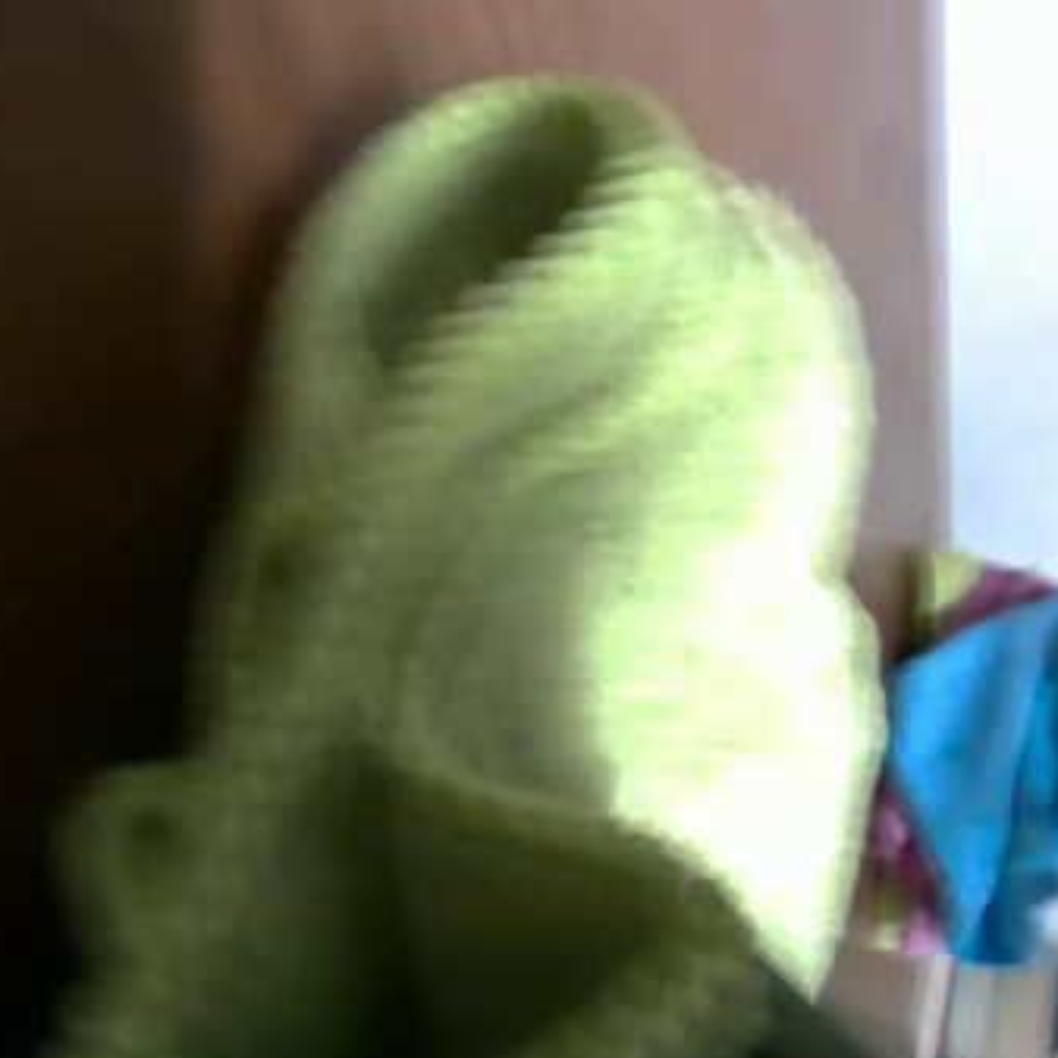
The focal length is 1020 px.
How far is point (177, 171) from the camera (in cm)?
9.2
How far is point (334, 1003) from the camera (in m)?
0.08
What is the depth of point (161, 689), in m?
0.10
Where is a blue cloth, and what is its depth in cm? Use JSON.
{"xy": [1006, 758], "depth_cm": 46.9}
